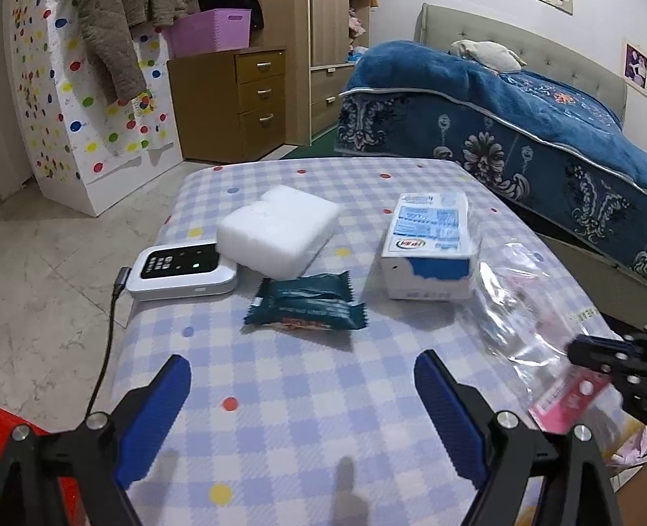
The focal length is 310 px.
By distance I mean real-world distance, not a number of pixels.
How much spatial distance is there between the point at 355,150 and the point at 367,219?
0.385 m

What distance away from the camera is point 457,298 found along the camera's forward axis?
21.3 centimetres

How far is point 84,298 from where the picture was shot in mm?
771

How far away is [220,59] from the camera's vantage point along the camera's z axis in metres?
1.091

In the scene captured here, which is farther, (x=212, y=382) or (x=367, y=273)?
(x=367, y=273)

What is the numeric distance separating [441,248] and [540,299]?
0.139 meters

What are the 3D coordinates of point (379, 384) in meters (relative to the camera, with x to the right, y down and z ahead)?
(0.036, 0.075, 0.178)

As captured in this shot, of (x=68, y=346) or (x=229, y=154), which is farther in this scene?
(x=229, y=154)

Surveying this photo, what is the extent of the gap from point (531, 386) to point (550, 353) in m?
0.045

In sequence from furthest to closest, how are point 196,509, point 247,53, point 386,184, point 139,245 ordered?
point 247,53 > point 139,245 > point 386,184 > point 196,509

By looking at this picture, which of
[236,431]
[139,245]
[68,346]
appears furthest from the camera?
[139,245]

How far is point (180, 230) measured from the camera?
0.988 feet

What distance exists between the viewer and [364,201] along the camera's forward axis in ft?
1.155

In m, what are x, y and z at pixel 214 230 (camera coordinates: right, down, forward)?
(-0.111, -0.034, 0.298)

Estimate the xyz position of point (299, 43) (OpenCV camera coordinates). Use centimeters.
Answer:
(-10.3, -114.4, 128.1)

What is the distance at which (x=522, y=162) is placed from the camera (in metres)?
0.510

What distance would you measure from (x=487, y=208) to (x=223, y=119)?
131.4 cm

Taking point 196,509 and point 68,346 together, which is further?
point 68,346

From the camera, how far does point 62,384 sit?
1.770 feet

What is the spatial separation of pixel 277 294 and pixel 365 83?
0.479 metres

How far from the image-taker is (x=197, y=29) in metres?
1.023

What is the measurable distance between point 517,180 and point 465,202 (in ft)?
1.402

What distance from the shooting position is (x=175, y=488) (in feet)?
0.385
